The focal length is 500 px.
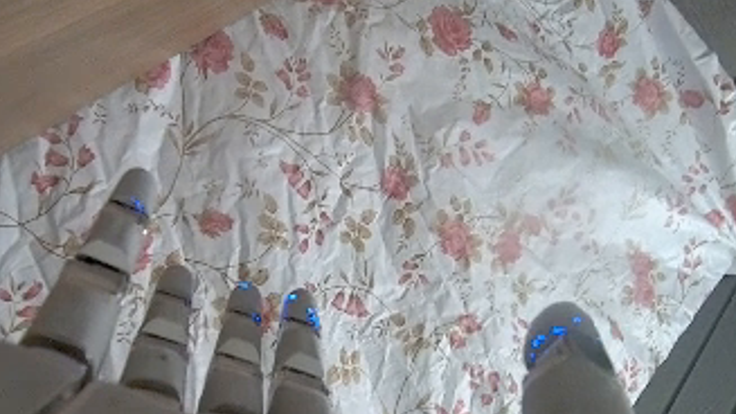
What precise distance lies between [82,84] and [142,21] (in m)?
0.091

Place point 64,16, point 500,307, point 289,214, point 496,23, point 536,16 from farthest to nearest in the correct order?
point 536,16, point 496,23, point 500,307, point 289,214, point 64,16

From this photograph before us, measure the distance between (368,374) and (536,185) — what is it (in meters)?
0.401

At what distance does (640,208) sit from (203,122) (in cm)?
76.1

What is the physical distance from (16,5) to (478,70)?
2.151ft

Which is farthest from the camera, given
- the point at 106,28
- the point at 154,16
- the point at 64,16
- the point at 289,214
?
the point at 289,214

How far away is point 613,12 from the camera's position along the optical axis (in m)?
1.073

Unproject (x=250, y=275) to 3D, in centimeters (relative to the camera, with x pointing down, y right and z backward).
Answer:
(8.1, -15.1, -62.2)

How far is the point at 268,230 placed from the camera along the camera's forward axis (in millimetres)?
646

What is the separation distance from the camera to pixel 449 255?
754 mm

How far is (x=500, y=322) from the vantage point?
2.533 feet

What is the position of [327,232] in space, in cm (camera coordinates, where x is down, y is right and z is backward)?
(3.5, -5.9, -68.9)

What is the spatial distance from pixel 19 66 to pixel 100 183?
167mm

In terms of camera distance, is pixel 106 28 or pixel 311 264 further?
pixel 311 264

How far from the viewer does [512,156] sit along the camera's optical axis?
0.846 metres

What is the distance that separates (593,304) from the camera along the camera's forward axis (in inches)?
35.20

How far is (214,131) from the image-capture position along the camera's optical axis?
64.8 centimetres

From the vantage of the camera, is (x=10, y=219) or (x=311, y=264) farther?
(x=311, y=264)

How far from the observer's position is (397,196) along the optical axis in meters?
0.745

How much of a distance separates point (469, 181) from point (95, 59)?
1.722 feet

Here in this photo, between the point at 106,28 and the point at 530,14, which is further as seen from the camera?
the point at 530,14

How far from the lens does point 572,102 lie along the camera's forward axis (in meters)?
0.959

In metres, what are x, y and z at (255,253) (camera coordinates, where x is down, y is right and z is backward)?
(0.056, -0.146, -0.631)
